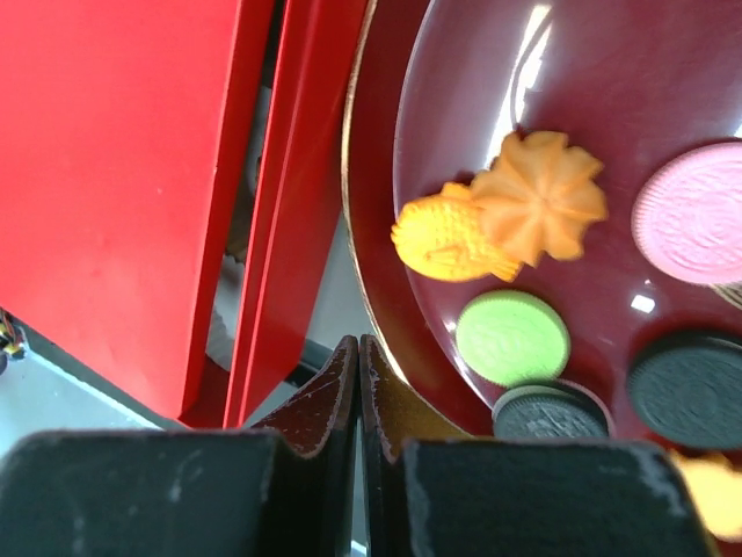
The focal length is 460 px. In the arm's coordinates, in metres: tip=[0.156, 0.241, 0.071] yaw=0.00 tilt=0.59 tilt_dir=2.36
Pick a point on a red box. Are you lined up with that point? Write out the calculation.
Red box: at (116, 174)
Spot straight below the gripper: (420, 272)
Error right in the image ~ -0.085 m
Error up in the image ~ 0.048 m
Image right, in the arm's axes = (cos(yaw), sin(yaw)) = (cos(0.00), sin(0.00)) = (1.000, 0.000)
Image up, in the arm's axes = (-sin(yaw), cos(yaw)) = (0.000, 1.000)
Move = error right * image right + error up * image up = -0.085 * (1.000, 0.000) + 0.048 * (0.000, 1.000) = (-0.085, 0.048) m
New position = tip + move = (0.156, 0.241) + (-0.085, 0.048) = (0.071, 0.289) m
Length of the move = sqrt((-0.085)**2 + 0.048**2) = 0.098 m
Lined up (within 0.02 m)? 0.098 >= 0.02, so no
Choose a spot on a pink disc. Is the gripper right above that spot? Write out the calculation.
Pink disc: at (693, 212)
Spot straight below the gripper: (420, 272)
Error right in the image ~ 0.089 m
Error up in the image ~ 0.043 m
Image right, in the arm's axes = (cos(yaw), sin(yaw)) = (cos(0.00), sin(0.00)) = (1.000, 0.000)
Image up, in the arm's axes = (-sin(yaw), cos(yaw)) = (0.000, 1.000)
Move = error right * image right + error up * image up = 0.089 * (1.000, 0.000) + 0.043 * (0.000, 1.000) = (0.089, 0.043) m
New position = tip + move = (0.156, 0.241) + (0.089, 0.043) = (0.245, 0.284) m
Length of the move = sqrt(0.089**2 + 0.043**2) = 0.099 m
Lined up (within 0.02 m)? 0.099 >= 0.02, so no
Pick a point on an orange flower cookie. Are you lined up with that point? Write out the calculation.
Orange flower cookie: at (537, 197)
Spot straight below the gripper: (420, 272)
Error right in the image ~ 0.044 m
Error up in the image ~ 0.045 m
Image right, in the arm's axes = (cos(yaw), sin(yaw)) = (cos(0.00), sin(0.00)) = (1.000, 0.000)
Image up, in the arm's axes = (-sin(yaw), cos(yaw)) = (0.000, 1.000)
Move = error right * image right + error up * image up = 0.044 * (1.000, 0.000) + 0.045 * (0.000, 1.000) = (0.044, 0.045) m
New position = tip + move = (0.156, 0.241) + (0.044, 0.045) = (0.200, 0.286) m
Length of the move = sqrt(0.044**2 + 0.045**2) = 0.063 m
Lined up (within 0.02 m)? 0.063 >= 0.02, so no
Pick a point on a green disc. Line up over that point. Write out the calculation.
Green disc: at (513, 337)
Spot straight below the gripper: (420, 272)
Error right in the image ~ 0.043 m
Error up in the image ~ -0.017 m
Image right, in the arm's axes = (cos(yaw), sin(yaw)) = (cos(0.00), sin(0.00)) = (1.000, 0.000)
Image up, in the arm's axes = (-sin(yaw), cos(yaw)) = (0.000, 1.000)
Move = error right * image right + error up * image up = 0.043 * (1.000, 0.000) + (-0.017) * (0.000, 1.000) = (0.043, -0.017) m
New position = tip + move = (0.156, 0.241) + (0.043, -0.017) = (0.199, 0.224) m
Length of the move = sqrt(0.043**2 + (-0.017)**2) = 0.046 m
Lined up to begin with (within 0.02 m)? 0.046 >= 0.02, so no
